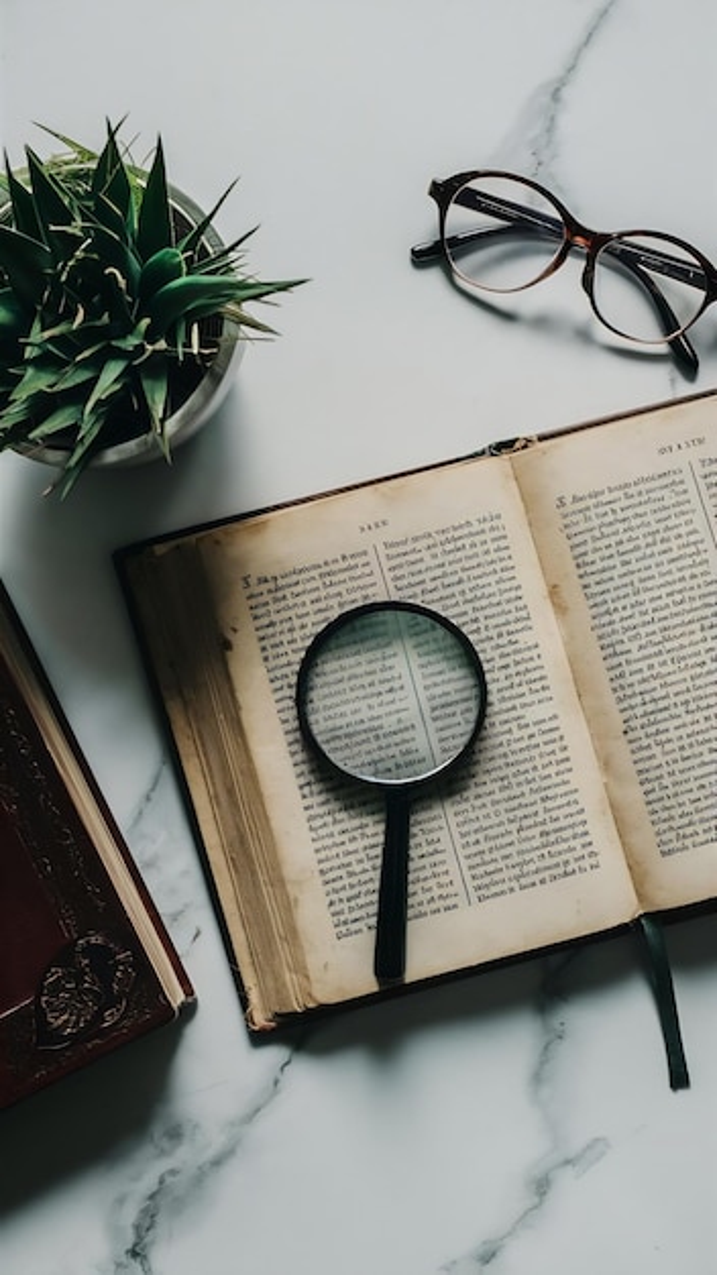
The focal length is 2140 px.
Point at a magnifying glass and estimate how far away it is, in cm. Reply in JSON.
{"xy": [390, 724], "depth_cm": 94.8}
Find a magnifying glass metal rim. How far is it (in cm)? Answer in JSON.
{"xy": [345, 624], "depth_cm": 95.5}
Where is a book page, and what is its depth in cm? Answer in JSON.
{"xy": [516, 772], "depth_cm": 96.1}
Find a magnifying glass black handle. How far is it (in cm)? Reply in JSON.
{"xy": [394, 891], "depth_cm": 94.9}
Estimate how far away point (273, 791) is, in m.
0.961
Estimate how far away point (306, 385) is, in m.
0.980
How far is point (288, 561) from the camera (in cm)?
96.4
